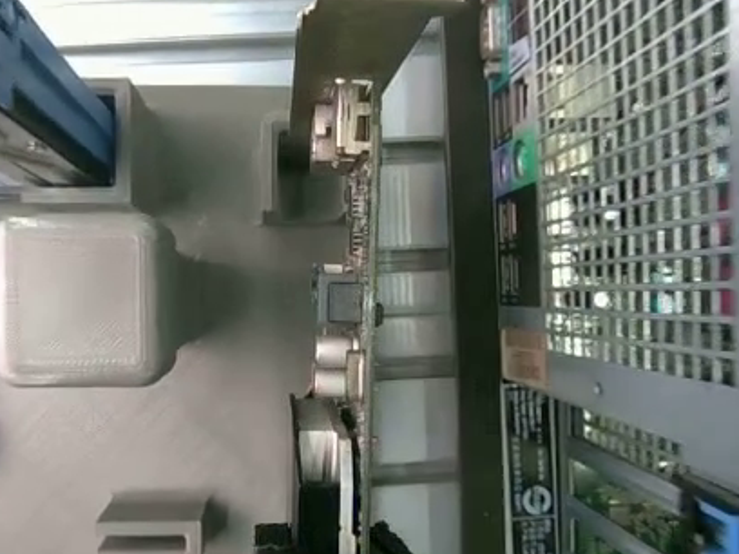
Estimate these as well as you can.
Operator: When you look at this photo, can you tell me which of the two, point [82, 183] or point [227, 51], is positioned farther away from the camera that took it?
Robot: point [227, 51]
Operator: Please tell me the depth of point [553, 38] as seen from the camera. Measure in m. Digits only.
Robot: 0.205
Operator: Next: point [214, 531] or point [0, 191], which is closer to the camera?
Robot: point [0, 191]
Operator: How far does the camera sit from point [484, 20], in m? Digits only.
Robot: 0.251
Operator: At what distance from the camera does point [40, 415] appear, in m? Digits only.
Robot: 0.244
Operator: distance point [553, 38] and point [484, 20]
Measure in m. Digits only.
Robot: 0.051
